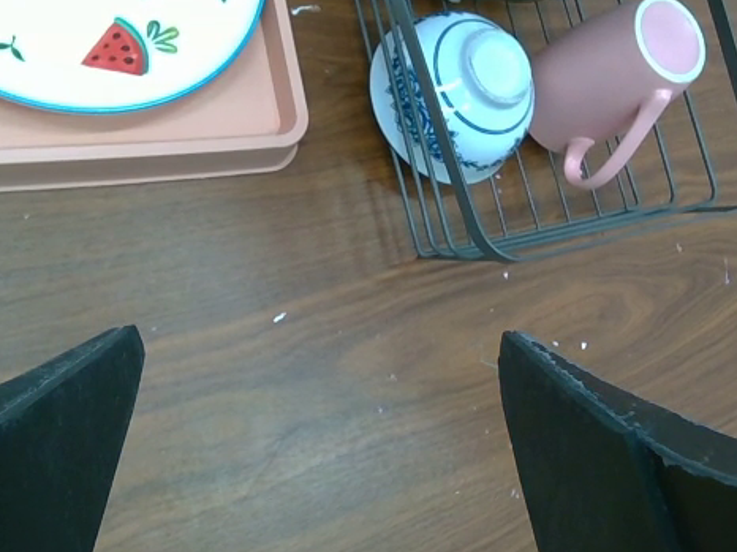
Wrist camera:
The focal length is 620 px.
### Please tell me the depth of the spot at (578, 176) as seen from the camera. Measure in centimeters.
42.8

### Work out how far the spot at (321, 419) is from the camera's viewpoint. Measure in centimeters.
37.8

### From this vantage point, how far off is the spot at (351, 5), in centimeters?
42.2

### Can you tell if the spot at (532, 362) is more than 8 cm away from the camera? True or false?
true

